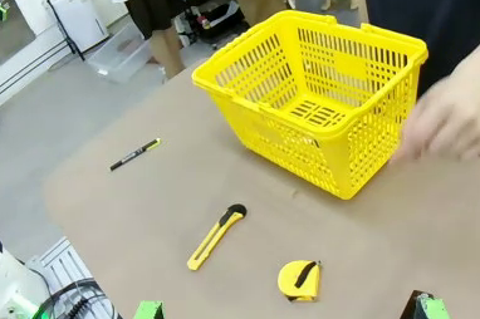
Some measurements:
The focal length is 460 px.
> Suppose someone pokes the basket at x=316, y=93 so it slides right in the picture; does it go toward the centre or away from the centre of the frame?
Away from the centre.
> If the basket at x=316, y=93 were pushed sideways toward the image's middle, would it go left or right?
Left.
